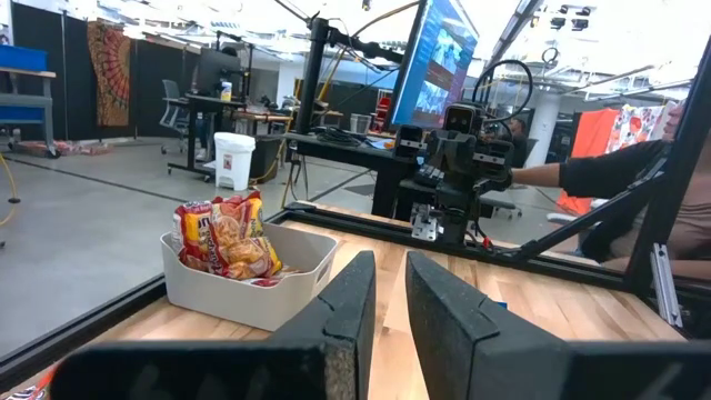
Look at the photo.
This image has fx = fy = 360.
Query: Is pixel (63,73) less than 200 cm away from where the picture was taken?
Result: no
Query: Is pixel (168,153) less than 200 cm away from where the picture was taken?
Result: no
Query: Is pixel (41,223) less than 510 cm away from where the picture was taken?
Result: yes
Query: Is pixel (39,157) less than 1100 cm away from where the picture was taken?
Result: yes
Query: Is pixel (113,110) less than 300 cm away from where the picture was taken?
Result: no
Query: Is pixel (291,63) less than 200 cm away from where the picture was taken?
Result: no
